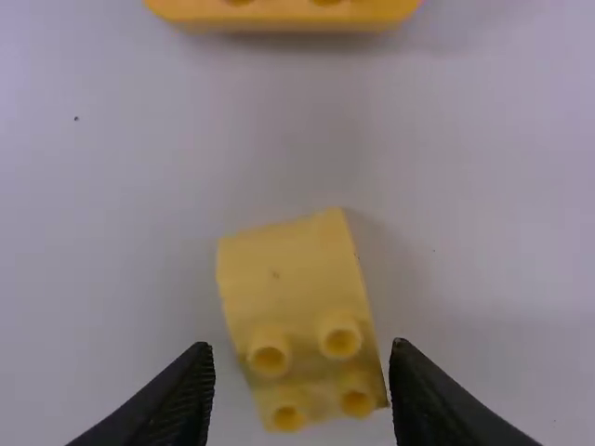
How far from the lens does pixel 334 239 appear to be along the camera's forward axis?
0.261ft

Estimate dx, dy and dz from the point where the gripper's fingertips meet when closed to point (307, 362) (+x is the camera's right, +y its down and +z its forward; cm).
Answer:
(0.1, -0.6, -1.6)

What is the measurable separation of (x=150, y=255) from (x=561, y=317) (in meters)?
0.114

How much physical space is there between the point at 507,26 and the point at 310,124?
0.048 metres

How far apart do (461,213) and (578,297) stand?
1.72 inches

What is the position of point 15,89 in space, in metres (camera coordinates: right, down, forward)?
(-0.064, -0.031, 0.082)

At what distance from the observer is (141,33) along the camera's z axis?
7.9cm

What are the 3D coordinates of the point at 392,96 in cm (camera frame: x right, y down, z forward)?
(2.2, -3.0, 8.4)

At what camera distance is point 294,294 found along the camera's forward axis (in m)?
0.076

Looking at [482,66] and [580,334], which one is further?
[580,334]

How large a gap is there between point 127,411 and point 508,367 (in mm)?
101

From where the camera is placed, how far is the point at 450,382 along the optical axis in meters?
0.069

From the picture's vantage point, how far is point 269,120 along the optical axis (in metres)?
0.085

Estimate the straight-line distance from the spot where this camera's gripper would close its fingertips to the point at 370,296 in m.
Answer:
0.025

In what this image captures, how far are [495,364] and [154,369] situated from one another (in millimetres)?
99

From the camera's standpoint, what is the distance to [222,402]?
0.353ft

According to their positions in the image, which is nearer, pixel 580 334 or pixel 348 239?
pixel 348 239

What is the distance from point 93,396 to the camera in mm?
106

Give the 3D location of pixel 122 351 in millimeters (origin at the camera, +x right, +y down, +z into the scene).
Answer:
(-50, 35, 102)

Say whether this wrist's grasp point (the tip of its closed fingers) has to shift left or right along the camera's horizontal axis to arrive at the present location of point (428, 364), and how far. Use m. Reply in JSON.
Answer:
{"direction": "right", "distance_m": 0.027}

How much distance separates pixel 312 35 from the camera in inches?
3.13

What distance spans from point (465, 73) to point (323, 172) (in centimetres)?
3.9

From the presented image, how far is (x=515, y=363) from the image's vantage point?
106mm

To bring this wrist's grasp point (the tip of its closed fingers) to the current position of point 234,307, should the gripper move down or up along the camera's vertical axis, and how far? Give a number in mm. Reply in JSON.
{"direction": "up", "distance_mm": 18}
